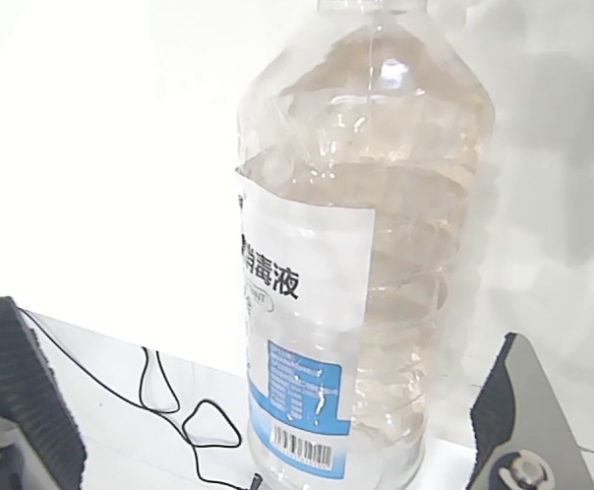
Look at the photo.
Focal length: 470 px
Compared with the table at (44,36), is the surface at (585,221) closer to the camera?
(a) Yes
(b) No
a

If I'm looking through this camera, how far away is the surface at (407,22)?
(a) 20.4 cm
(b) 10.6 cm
b

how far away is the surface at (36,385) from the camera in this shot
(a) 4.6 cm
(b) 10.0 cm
b

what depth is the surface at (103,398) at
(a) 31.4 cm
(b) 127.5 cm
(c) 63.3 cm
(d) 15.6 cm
b

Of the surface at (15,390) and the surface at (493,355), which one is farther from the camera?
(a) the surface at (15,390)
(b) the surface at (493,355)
b

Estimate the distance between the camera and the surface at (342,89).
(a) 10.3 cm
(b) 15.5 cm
a

